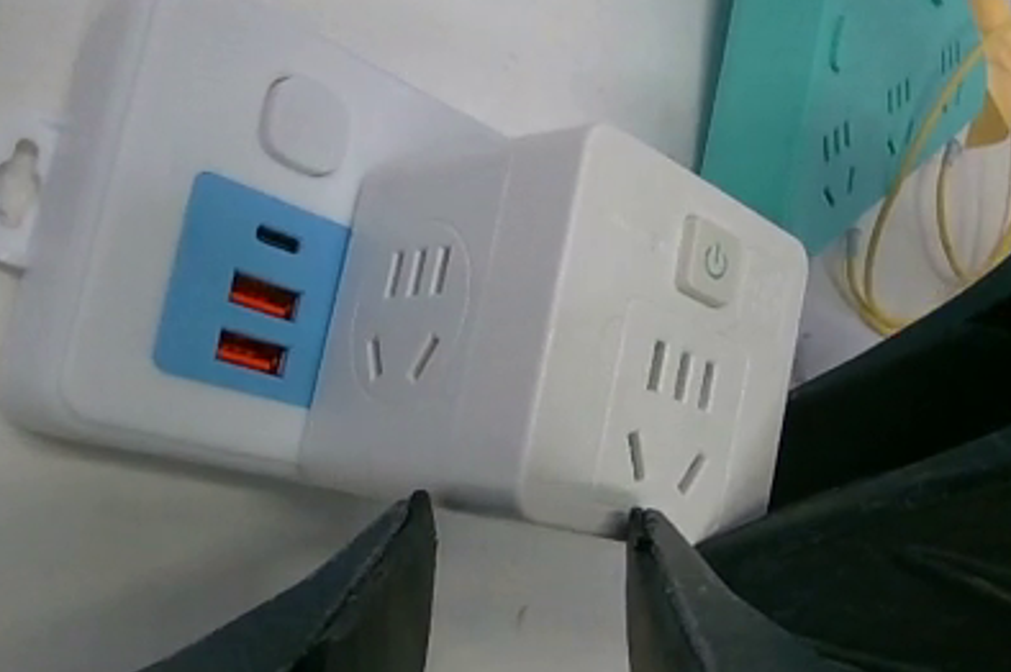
**Given the white charger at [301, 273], is the teal socket block at [848, 34] left or right of it in the image?
A) right B) left**
A

**camera-relative depth of the white charger versus the teal socket block at [848, 34]: farther or closer?
A) closer B) farther**
A

**Up or down in the image: which way must the white charger move to reach the teal socket block at [848, 34]?
A) up B) down**
A

